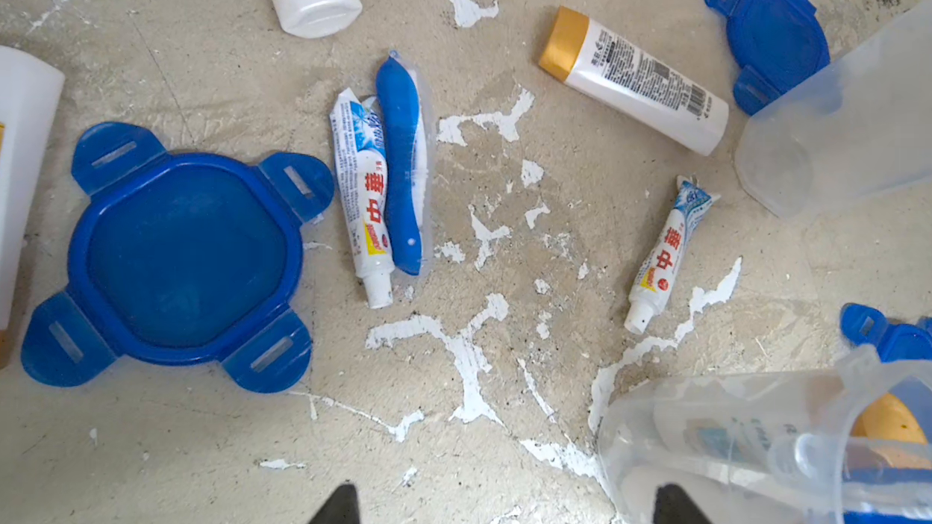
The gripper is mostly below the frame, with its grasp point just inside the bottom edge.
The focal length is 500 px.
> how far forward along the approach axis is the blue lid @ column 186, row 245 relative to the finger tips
12.7 cm.
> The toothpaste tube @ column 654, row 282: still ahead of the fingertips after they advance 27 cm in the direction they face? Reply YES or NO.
NO.
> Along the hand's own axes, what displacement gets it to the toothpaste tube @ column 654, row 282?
Right by 7.8 cm / down by 5.7 cm / forward by 16.7 cm.
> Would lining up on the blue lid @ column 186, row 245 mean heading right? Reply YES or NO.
NO.
